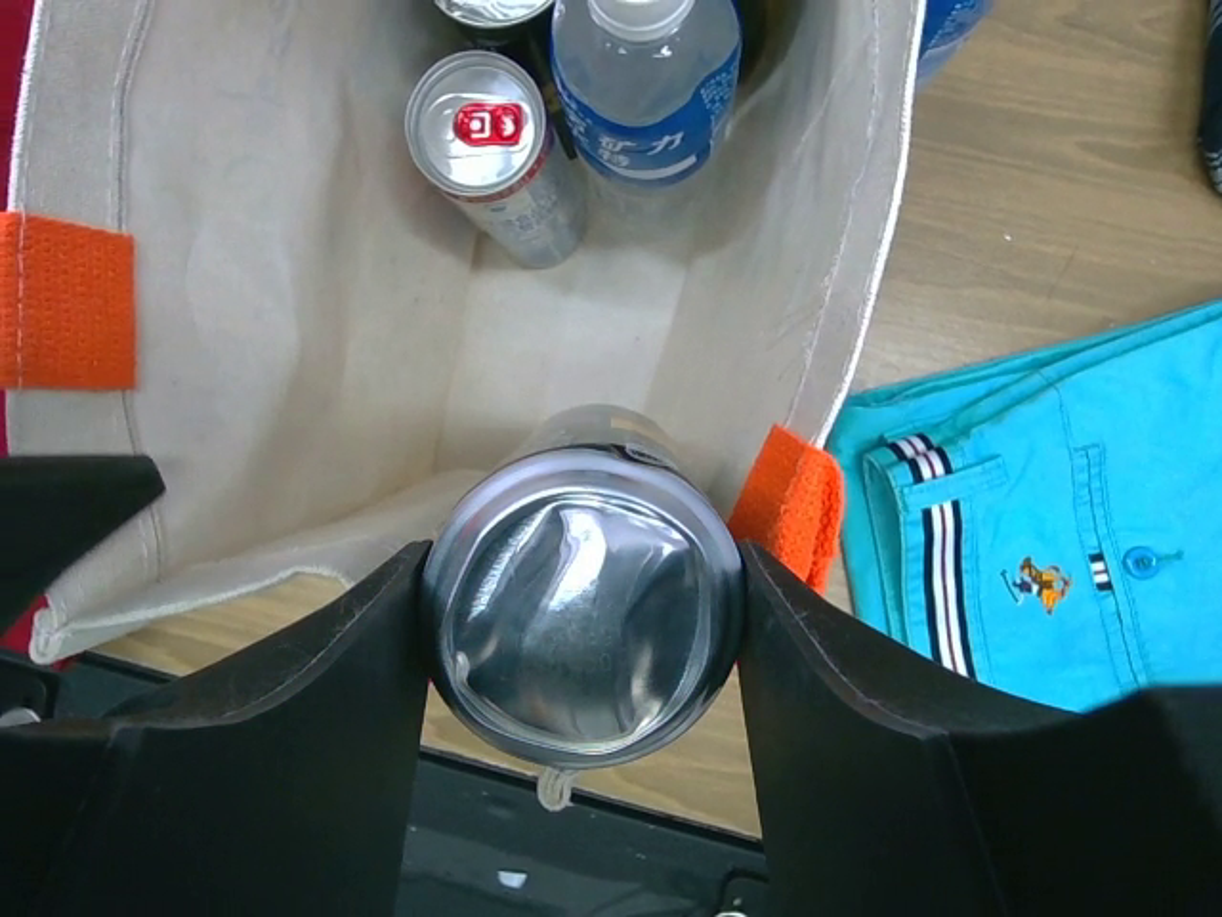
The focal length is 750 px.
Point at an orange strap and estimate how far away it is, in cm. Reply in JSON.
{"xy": [65, 272], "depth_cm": 17.6}
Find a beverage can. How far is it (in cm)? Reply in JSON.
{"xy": [482, 142], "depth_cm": 27.0}
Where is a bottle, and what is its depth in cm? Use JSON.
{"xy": [646, 67], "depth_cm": 22.4}
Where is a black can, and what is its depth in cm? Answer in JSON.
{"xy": [506, 27], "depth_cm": 25.7}
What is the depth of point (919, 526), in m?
0.360
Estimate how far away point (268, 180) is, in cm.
24.1
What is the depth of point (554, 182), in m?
0.303
